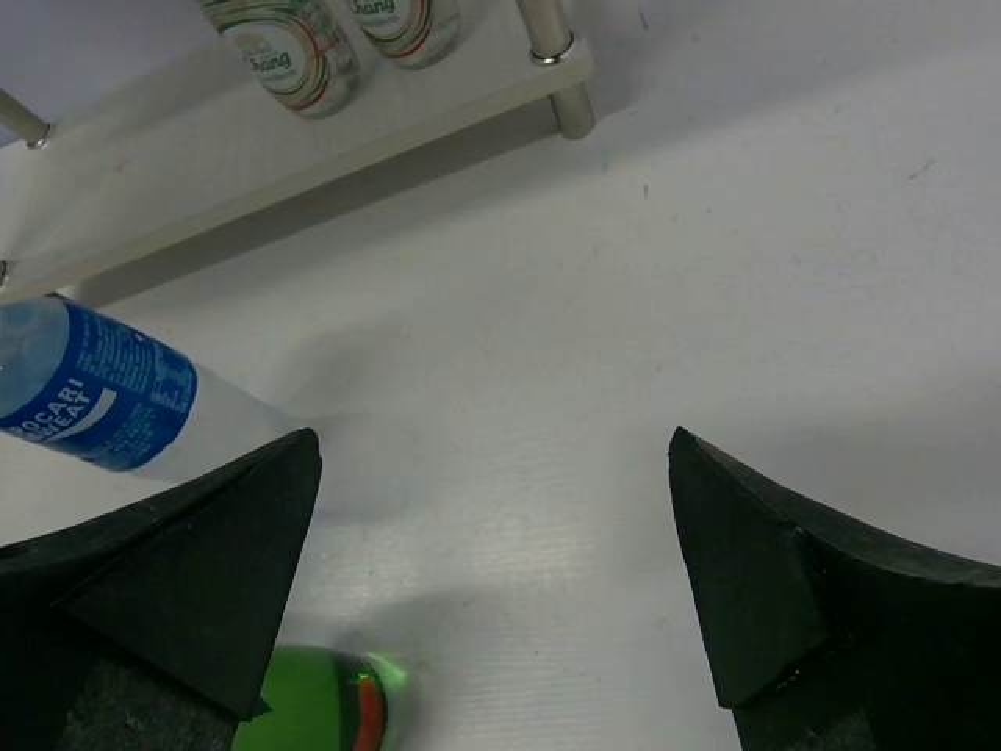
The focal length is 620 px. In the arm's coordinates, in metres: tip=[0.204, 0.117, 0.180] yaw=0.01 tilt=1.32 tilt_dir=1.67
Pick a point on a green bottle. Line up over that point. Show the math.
Green bottle: at (324, 695)
Where the gripper would land: (626, 551)
Gap right in the picture ≈ -0.121 m
Gap up in the picture ≈ -0.063 m
Picture right, in the arm's axes = (cos(yaw), sin(yaw)) = (cos(0.01), sin(0.01)) = (1.000, 0.010)
Picture up, in the arm's axes = (-sin(yaw), cos(yaw)) = (-0.010, 1.000)
Move = gap right · picture right + gap up · picture up = -0.121 · (1.000, 0.010) + (-0.063) · (-0.010, 1.000) = (-0.120, -0.064) m
Target = tip + move = (0.204, 0.117) + (-0.120, -0.064) = (0.084, 0.053) m
Distance to move = √((-0.120)² + (-0.064)²) = 0.136 m
Already lined up (within 0.02 m)? 0.136 ≥ 0.02, so no
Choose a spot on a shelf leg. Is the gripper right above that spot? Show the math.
Shelf leg: at (557, 32)
Where the gripper would land: (626, 551)
Gap right in the picture ≈ -0.005 m
Gap up in the picture ≈ 0.279 m
Picture right, in the arm's axes = (cos(yaw), sin(yaw)) = (cos(0.01), sin(0.01)) = (1.000, 0.010)
Picture up, in the arm's axes = (-sin(yaw), cos(yaw)) = (-0.010, 1.000)
Move = gap right · picture right + gap up · picture up = -0.005 · (1.000, 0.010) + 0.279 · (-0.010, 1.000) = (-0.008, 0.279) m
Target = tip + move = (0.204, 0.117) + (-0.008, 0.279) = (0.196, 0.396) m
Distance to move = √((-0.008)² + 0.279²) = 0.279 m
Lined up (within 0.02 m)? 0.279 ≥ 0.02, so no
